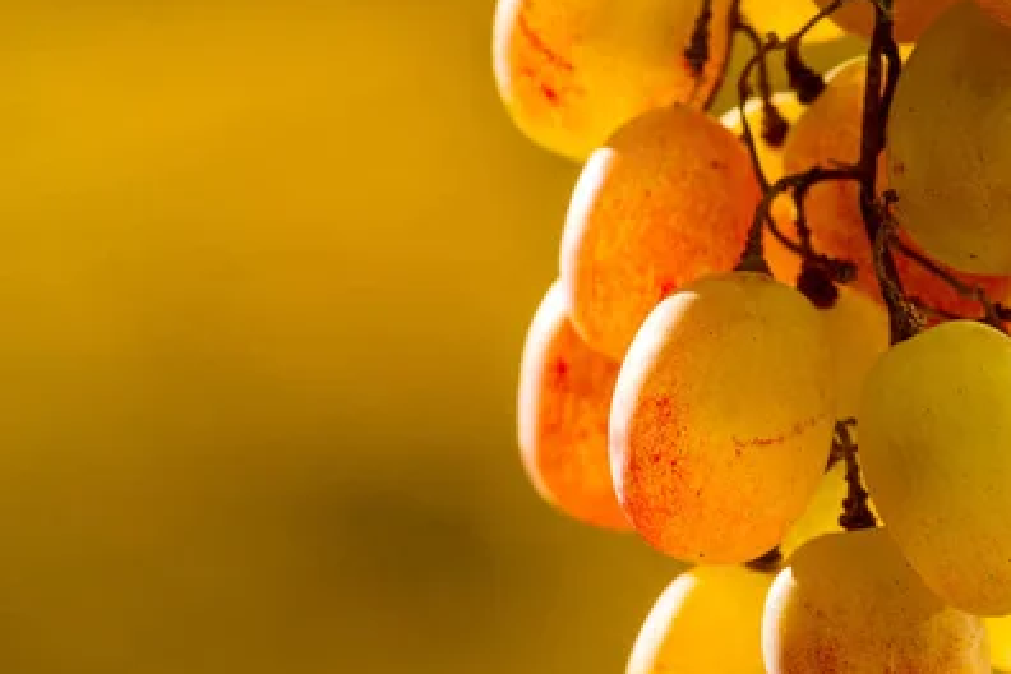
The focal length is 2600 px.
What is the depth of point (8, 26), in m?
0.302
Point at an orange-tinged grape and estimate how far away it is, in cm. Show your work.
Location: (723, 417)
Endpoints: (688, 557), (759, 274)
Size in pixels = √((759 − 688)² + (557 − 274)²) = 292 px
Physical size ≈ 2.2 cm
Distance from the camera = focal length × physical size / size in pixels = 2600 × 2.2 / 292 = 19.6 cm
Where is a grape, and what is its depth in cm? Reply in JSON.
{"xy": [976, 468], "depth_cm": 18.5}
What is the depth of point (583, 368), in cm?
22.8
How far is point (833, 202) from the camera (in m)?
0.216
